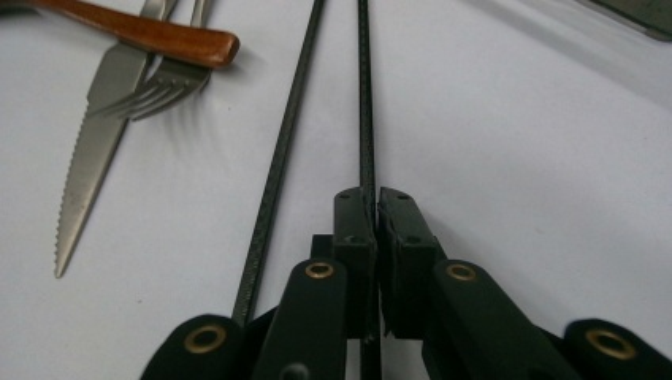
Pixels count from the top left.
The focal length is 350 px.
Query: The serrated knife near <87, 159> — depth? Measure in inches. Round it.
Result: 5
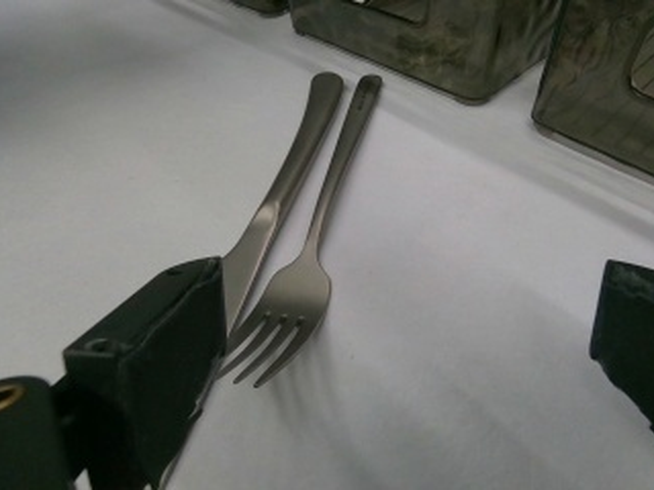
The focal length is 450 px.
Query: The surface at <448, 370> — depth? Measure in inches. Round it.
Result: 5
